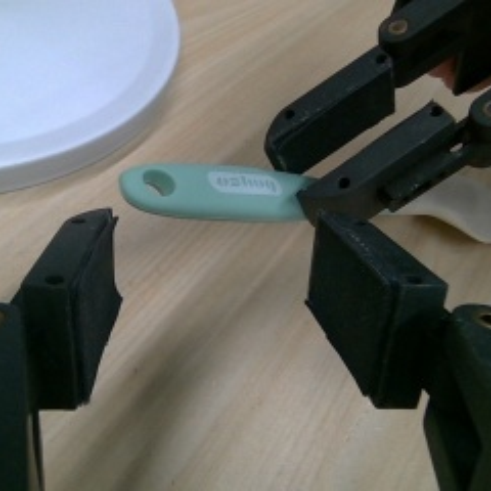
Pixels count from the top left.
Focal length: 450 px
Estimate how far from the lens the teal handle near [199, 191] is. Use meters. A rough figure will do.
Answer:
about 0.11 m
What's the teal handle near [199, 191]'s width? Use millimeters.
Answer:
about 13 mm
